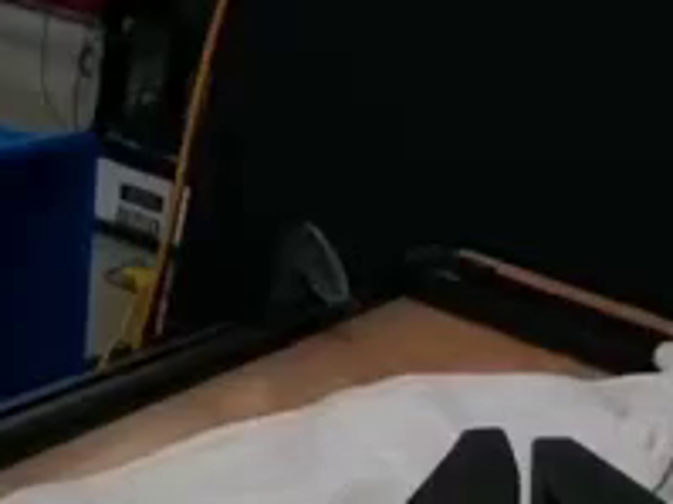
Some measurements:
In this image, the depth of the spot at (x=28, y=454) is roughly 50 centimeters.
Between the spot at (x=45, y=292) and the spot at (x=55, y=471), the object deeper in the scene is the spot at (x=45, y=292).
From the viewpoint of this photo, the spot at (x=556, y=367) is 74 centimeters away.
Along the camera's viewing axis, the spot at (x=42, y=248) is 176 centimeters out.
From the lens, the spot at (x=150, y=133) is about 325 centimeters away.
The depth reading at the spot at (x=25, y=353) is 175 centimeters.
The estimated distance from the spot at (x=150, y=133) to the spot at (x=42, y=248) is 153 centimeters.
